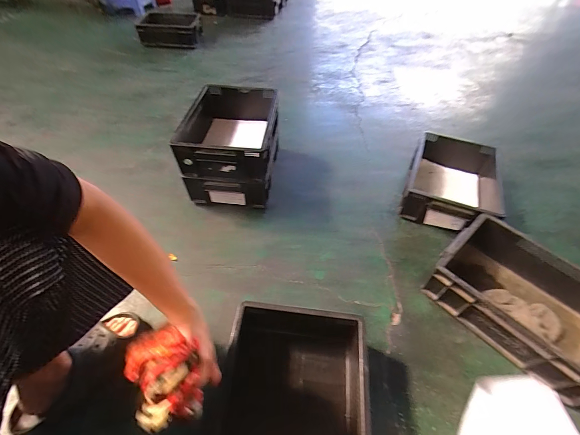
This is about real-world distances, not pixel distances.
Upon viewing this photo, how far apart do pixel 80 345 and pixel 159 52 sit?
5.753 feet

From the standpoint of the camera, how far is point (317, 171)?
3.224 ft

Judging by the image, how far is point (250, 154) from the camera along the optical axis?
716 millimetres

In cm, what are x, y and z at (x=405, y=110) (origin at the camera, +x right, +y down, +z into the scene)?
(51.5, -47.5, 125.1)

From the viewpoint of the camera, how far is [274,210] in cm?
87.3

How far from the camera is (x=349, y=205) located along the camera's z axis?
896 mm

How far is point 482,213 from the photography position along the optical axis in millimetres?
719

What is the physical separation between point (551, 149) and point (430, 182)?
55.0 centimetres

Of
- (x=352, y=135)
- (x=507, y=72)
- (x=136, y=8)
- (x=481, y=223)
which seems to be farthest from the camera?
(x=136, y=8)

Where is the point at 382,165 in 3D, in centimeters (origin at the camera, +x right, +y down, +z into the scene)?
(34.0, -19.0, 103.0)

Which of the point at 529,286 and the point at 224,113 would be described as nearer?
the point at 529,286

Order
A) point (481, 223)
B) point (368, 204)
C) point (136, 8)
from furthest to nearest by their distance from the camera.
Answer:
1. point (136, 8)
2. point (368, 204)
3. point (481, 223)

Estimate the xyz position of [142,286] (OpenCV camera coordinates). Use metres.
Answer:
(-0.207, 0.096, 0.392)

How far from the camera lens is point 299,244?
0.791m

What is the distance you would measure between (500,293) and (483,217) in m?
0.189

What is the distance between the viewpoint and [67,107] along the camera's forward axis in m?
1.279

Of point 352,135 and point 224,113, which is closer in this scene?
point 224,113

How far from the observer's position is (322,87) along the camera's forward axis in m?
1.370

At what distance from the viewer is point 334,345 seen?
60.2 cm

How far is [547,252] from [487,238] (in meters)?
0.116

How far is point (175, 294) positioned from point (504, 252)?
2.527 ft

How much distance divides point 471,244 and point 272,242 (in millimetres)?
539

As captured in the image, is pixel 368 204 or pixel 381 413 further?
pixel 368 204
